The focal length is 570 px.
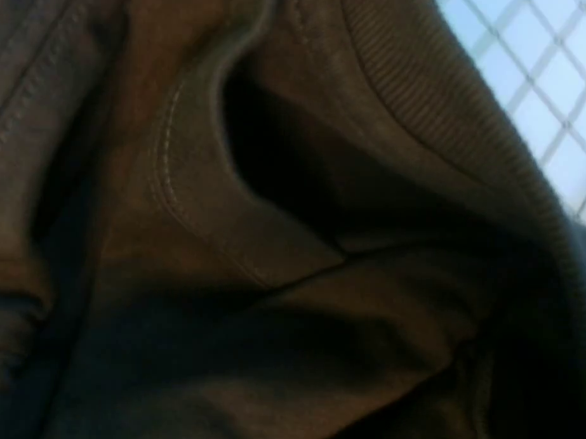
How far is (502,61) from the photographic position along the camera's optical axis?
322 millimetres

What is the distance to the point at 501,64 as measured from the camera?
0.322m

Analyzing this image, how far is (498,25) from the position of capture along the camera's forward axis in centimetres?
32.7

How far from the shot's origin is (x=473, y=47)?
12.35 inches

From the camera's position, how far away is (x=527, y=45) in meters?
0.335

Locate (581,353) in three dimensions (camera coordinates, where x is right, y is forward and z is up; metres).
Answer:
(0.044, 0.085, -0.020)

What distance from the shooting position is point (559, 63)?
0.344 meters

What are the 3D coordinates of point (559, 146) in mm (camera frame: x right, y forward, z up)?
(157, 330, 43)

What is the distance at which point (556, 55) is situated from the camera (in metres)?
0.345

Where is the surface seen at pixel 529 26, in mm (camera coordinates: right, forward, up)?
(142, 339, 116)

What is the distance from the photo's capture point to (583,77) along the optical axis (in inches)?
13.88

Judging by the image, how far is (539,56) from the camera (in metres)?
0.338
